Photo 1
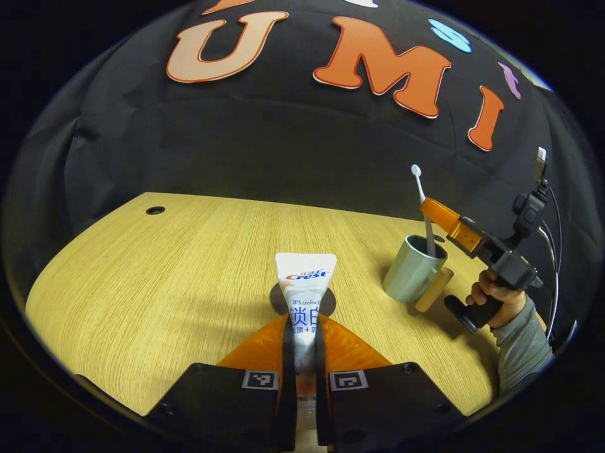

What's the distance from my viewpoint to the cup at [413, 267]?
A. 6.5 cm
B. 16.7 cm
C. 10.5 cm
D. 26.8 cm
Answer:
D. 26.8 cm
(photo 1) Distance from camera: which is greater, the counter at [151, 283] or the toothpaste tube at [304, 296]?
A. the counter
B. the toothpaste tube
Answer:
A. the counter
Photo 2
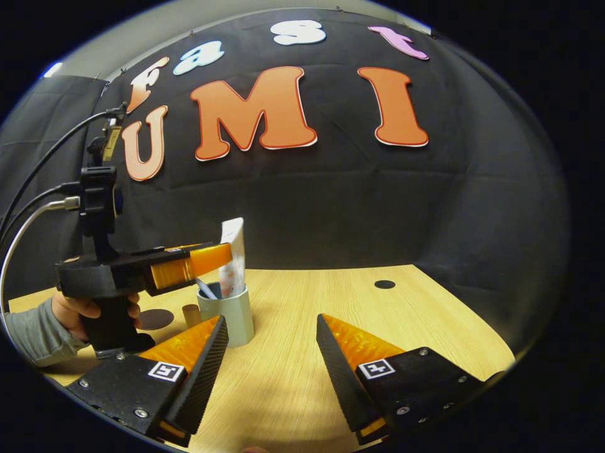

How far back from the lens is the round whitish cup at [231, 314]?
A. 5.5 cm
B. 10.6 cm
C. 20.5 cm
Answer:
C. 20.5 cm
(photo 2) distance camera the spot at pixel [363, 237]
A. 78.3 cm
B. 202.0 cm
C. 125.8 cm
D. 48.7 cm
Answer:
D. 48.7 cm
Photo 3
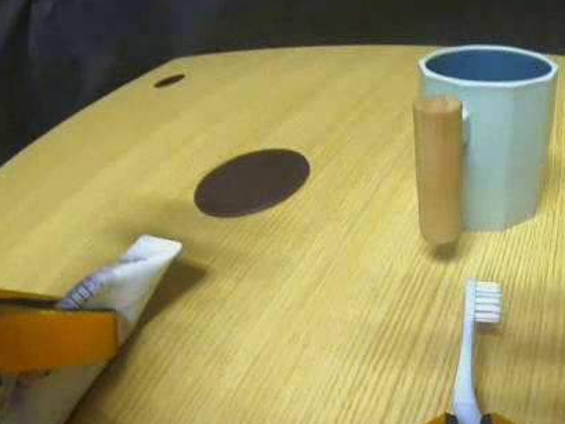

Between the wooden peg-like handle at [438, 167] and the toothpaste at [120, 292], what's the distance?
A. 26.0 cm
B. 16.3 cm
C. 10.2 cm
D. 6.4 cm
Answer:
B. 16.3 cm
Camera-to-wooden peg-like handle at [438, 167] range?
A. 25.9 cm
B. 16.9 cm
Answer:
B. 16.9 cm
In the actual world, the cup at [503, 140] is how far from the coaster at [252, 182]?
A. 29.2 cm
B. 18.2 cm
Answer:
B. 18.2 cm
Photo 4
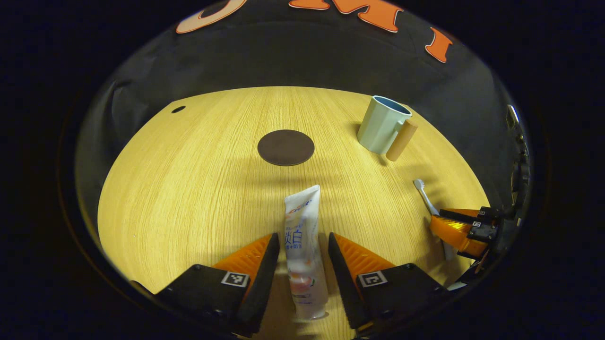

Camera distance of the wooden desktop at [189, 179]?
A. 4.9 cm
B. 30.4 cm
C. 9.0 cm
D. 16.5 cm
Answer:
D. 16.5 cm
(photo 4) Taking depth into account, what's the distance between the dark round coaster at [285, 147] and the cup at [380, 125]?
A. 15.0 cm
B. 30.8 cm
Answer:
A. 15.0 cm
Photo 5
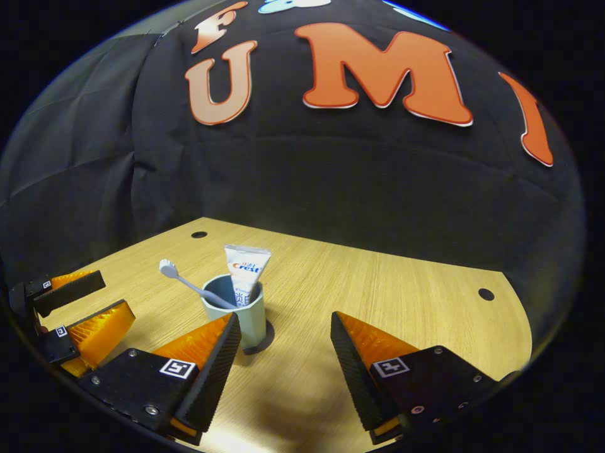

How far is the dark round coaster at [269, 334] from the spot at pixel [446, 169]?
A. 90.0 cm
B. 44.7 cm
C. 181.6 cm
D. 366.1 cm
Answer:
B. 44.7 cm
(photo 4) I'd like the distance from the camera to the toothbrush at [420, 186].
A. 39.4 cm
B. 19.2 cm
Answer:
B. 19.2 cm
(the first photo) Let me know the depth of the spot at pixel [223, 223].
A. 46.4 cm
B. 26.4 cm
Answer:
A. 46.4 cm
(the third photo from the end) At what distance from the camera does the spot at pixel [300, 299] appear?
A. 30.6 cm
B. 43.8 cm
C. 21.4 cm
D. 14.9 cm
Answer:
C. 21.4 cm
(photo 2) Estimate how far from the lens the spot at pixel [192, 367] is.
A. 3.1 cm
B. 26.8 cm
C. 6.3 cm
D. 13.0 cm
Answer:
C. 6.3 cm
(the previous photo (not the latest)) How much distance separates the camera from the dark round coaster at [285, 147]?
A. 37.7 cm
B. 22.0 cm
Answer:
B. 22.0 cm
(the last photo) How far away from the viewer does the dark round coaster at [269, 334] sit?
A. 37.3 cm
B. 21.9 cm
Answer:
B. 21.9 cm
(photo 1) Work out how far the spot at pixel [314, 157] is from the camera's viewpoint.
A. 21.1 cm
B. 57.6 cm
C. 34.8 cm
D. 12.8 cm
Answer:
B. 57.6 cm
